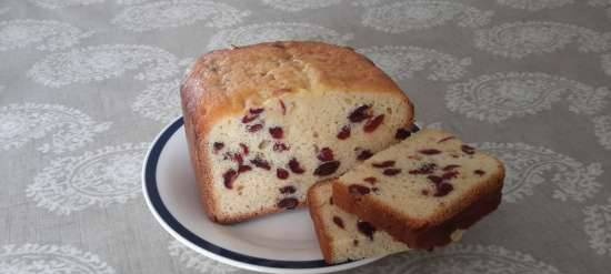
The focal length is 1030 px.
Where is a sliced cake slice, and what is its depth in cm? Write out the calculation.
Location: (423, 188)
Edges: (334, 199), (501, 181)
Size in pixels = sqrt((501 - 334)**2 + (199 - 181)**2) = 168 px
Real size ~ 10.0 cm
Distance from the camera = focal length * real size / size in pixels = 1030 * 10.0 / 168 = 61.3 cm
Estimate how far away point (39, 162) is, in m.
0.73
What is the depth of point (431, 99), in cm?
80.0
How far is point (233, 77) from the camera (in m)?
0.66
